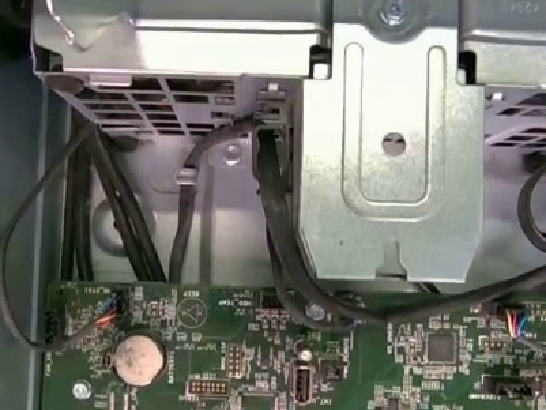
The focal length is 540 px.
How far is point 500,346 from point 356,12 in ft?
0.50

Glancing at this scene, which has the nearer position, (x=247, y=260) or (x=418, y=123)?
(x=418, y=123)

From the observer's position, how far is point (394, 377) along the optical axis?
8.72 inches

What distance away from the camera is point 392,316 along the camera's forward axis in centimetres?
21.2

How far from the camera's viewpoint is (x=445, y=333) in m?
0.23

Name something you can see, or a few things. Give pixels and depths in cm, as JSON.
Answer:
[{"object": "metal bracket", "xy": [388, 153], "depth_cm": 14.5}, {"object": "coin cell battery", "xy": [139, 360], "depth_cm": 21.0}]

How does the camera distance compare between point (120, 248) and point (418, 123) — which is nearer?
point (418, 123)

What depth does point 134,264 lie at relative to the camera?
228 millimetres

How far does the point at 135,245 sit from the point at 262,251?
55mm

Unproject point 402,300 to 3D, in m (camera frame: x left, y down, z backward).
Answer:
(-0.052, 0.039, -0.223)

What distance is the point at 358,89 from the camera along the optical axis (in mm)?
145

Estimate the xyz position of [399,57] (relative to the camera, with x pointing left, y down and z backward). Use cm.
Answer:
(-3.3, -3.9, -14.6)

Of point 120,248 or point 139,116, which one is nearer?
point 139,116

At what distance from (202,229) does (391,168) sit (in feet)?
0.37

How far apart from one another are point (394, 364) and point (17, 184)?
16.3 cm

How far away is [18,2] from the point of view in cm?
14.4

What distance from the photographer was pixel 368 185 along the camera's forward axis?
0.14m

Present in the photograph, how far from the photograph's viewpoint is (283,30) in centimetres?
14.6
